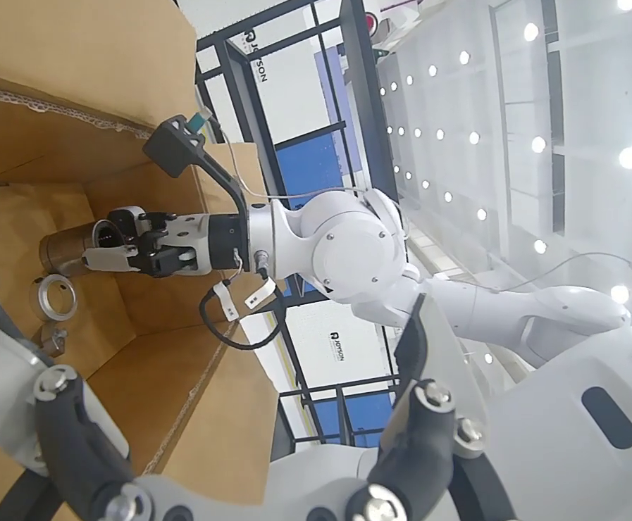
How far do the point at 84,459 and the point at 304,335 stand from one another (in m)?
3.665

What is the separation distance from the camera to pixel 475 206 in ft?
18.610

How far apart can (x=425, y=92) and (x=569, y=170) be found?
2501mm

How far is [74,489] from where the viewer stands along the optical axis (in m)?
0.053

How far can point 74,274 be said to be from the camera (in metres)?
0.328

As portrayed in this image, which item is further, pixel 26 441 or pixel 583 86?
pixel 583 86

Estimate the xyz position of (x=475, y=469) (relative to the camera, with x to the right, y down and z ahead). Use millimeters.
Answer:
(37, 48, 79)

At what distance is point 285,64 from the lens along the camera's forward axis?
2788mm

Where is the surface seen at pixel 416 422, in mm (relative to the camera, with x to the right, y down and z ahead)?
(23, 36, 78)

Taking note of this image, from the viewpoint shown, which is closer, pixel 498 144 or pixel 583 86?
pixel 583 86

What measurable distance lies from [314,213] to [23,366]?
0.899ft

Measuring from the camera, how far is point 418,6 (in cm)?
463.1

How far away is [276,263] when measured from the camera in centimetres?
30.9

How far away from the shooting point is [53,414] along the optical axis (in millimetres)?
62

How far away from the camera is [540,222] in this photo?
4.831 metres

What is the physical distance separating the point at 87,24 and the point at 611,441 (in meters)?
0.516

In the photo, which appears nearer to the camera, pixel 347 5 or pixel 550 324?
pixel 550 324

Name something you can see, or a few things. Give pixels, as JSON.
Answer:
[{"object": "silver ring", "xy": [57, 296]}]
